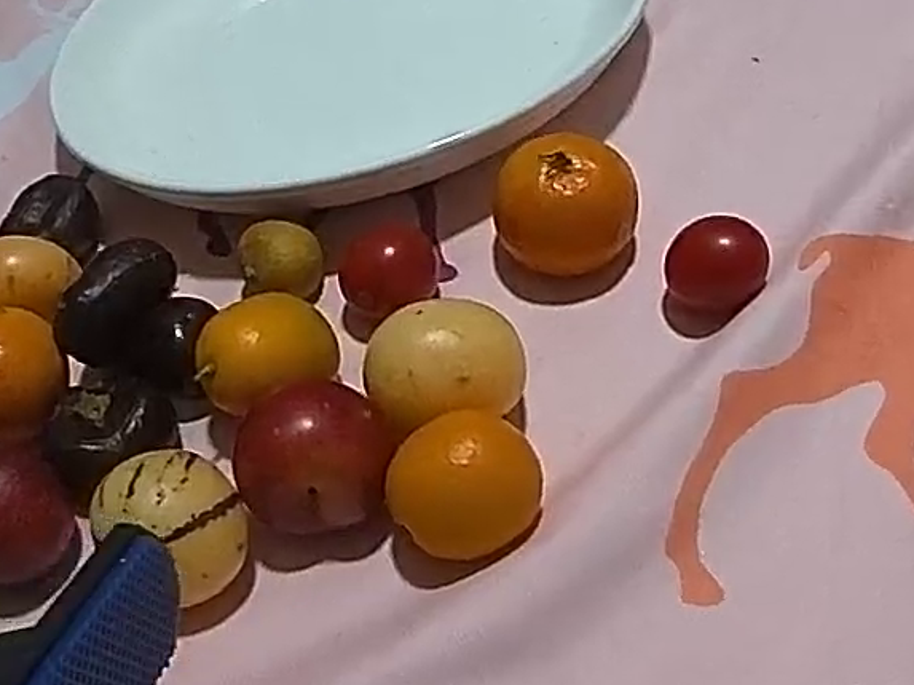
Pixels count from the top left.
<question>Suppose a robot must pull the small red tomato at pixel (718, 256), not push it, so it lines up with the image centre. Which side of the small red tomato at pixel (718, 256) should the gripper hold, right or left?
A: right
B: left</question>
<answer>B</answer>
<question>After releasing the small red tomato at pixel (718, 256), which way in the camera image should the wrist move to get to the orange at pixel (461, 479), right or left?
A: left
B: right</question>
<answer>A</answer>
